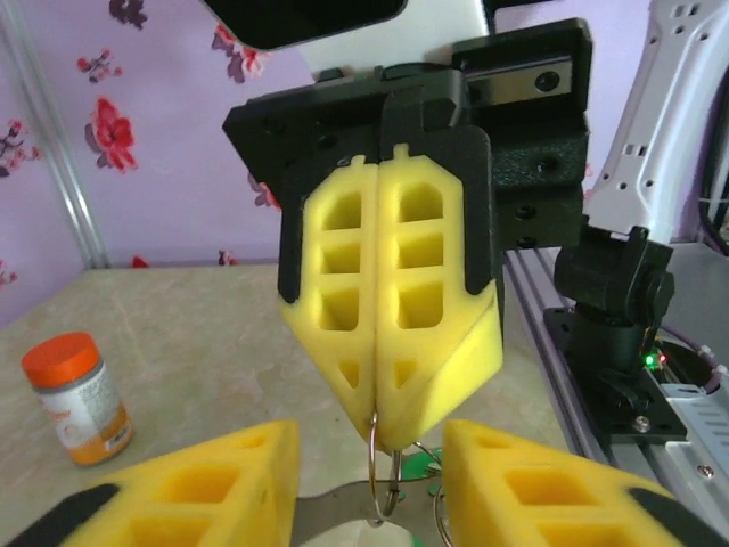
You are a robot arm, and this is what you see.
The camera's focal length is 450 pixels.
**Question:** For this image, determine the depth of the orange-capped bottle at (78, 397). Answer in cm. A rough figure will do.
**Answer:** 36 centimeters

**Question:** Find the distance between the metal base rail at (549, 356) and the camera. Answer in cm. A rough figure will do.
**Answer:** 47 centimeters

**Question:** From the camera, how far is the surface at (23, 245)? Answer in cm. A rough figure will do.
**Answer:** 69 centimeters

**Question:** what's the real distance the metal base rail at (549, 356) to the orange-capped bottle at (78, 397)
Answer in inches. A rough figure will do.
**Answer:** 17 inches

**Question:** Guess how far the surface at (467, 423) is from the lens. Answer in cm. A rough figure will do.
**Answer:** 9 centimeters

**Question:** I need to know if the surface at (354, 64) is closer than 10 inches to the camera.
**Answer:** yes

